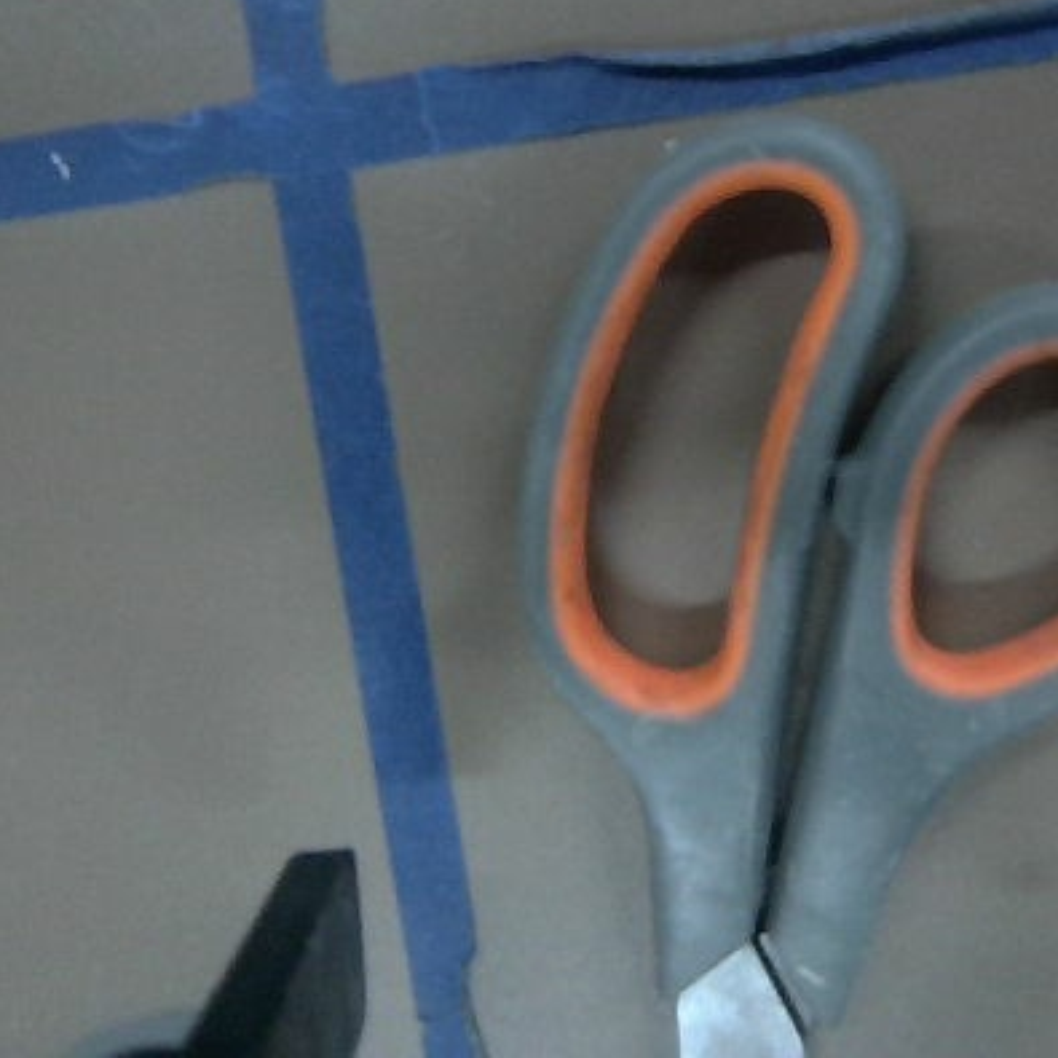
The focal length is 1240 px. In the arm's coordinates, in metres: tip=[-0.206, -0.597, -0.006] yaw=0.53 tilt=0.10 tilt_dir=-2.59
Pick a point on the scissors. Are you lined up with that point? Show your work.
Scissors: at (759, 936)
Where the gripper would land: (730, 867)
Error right in the picture ≈ 0.004 m
Error up in the picture ≈ -0.006 m
Picture right, in the arm's axes = (cos(yaw), sin(yaw)) = (cos(0.53), sin(0.53)) = (0.863, 0.506)
Picture up, in the arm's axes = (-sin(yaw), cos(yaw)) = (-0.506, 0.863)
Move = error right × picture right + error up × picture up = 0.004 × (0.863, 0.506) + (-0.006) × (-0.506, 0.863) = (0.006, -0.003) m
New position = tip + move = (-0.206, -0.597) + (0.006, -0.003) = (-0.200, -0.600) m
Distance to move = √(0.006² + (-0.003)²) = 0.007 m
Lined up (within 0.02 m)? 0.007 < 0.02, so yes
